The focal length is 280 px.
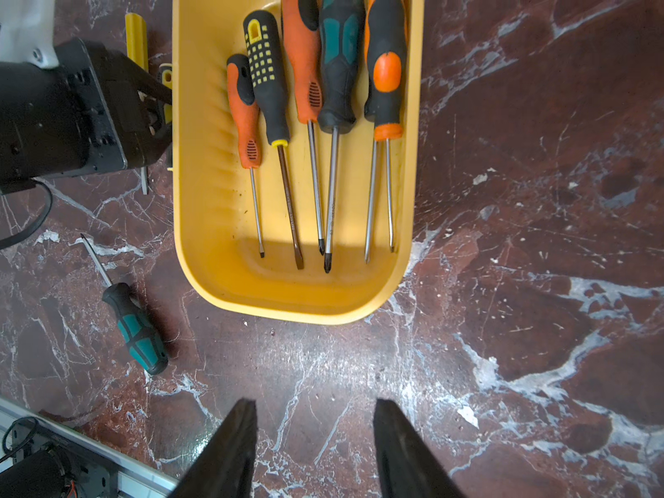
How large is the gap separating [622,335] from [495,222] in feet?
0.319

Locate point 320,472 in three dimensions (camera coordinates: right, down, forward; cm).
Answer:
(-1.1, 18.6, 24.9)

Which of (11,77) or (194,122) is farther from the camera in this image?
(194,122)

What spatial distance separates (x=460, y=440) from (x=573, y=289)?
0.418ft

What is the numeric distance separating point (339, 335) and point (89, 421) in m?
0.356

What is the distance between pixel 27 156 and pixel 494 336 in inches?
11.98

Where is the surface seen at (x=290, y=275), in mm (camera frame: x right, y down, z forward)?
(-38, 21, 242)

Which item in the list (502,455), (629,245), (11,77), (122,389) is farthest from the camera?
(122,389)

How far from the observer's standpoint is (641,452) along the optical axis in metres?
0.189

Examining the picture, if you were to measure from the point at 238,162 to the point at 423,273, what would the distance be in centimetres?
18.1

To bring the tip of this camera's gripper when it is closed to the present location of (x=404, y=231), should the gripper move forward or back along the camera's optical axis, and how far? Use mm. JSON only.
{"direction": "forward", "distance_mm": 60}

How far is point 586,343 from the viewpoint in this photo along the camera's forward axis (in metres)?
0.193

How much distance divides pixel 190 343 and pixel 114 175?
0.196 metres

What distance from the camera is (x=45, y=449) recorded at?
0.333 metres

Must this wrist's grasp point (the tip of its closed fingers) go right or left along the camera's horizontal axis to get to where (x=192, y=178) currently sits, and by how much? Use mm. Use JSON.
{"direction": "left", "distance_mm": 100}

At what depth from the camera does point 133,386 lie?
0.308 meters

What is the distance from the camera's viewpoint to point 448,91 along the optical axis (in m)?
0.207

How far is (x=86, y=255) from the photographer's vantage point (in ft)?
1.047

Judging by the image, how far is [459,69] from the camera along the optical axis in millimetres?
204

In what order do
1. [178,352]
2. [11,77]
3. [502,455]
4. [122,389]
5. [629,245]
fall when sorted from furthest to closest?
[122,389], [178,352], [502,455], [629,245], [11,77]

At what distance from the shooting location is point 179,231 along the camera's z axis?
197 mm

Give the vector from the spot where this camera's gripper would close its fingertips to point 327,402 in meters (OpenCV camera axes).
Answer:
(0.001, 0.074, 0.149)

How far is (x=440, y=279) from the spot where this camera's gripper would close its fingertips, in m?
0.150

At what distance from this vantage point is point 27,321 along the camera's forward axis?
1.176ft

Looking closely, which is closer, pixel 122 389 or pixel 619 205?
pixel 619 205

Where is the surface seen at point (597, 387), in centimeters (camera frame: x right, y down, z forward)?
(17.0, 8.4, 19.3)
